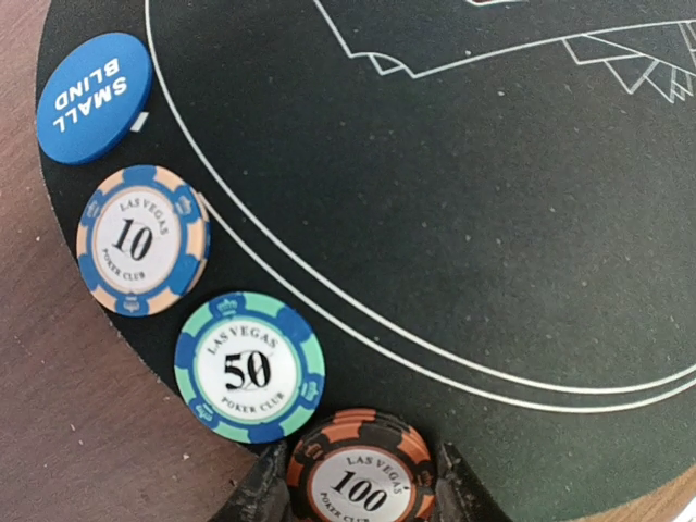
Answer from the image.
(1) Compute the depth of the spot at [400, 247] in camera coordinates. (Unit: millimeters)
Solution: 96 mm.
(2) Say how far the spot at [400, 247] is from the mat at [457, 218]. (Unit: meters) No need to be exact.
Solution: 0.02 m.
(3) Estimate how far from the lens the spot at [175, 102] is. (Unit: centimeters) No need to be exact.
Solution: 9 cm.
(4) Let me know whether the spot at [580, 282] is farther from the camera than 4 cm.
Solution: Yes.
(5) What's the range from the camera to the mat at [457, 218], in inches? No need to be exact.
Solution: 4 in.
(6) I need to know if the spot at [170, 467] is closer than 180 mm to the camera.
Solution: Yes.
